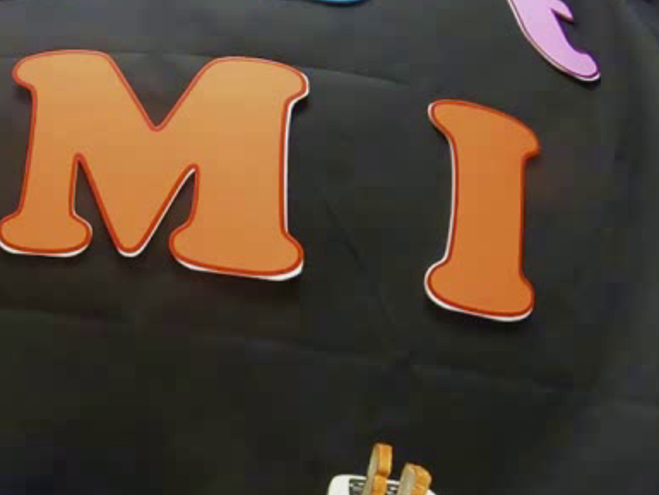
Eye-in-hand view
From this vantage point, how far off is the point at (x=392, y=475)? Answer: 0.575 m
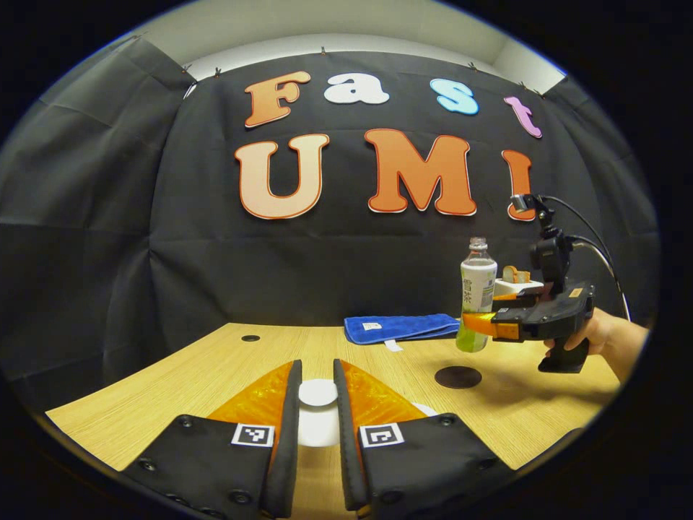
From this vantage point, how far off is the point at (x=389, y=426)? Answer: 0.064 m
